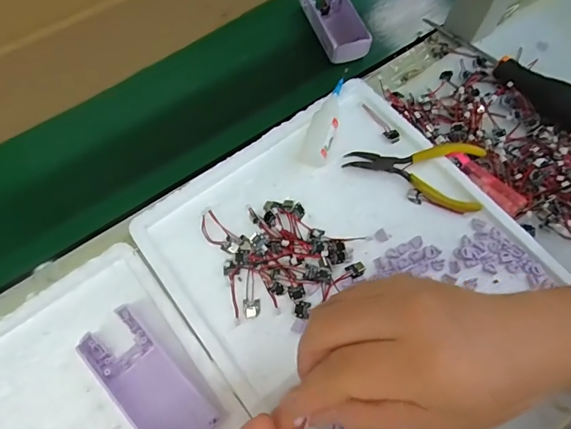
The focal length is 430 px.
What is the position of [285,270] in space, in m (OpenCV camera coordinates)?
(0.000, 0.044, 0.336)

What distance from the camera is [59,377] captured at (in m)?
0.303

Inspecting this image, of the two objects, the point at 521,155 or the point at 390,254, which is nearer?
the point at 390,254

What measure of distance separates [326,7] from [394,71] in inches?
4.34

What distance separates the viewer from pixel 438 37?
46.1cm

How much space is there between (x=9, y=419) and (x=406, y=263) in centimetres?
30.8

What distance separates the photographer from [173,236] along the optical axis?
1.128 feet

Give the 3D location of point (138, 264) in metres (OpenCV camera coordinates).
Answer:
(-0.115, 0.039, 0.332)

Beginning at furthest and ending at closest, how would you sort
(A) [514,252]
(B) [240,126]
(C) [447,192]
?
(B) [240,126] → (C) [447,192] → (A) [514,252]

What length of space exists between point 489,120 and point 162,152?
32.0cm

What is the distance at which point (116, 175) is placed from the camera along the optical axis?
0.407m

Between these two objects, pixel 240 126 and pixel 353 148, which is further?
pixel 240 126

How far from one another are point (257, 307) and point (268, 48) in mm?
282

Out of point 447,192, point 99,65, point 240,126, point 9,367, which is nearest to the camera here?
point 99,65

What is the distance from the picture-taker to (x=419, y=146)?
0.378m

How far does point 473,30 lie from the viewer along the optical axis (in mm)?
448

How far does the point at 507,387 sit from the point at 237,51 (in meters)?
0.392

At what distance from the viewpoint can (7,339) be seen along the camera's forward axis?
0.312 metres

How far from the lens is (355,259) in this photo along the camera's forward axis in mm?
341

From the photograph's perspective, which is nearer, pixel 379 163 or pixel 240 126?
pixel 379 163

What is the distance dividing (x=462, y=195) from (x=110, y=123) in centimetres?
32.5

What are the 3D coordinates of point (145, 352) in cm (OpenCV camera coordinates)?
(-10.1, 9.9, 30.8)

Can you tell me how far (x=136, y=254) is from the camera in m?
0.335
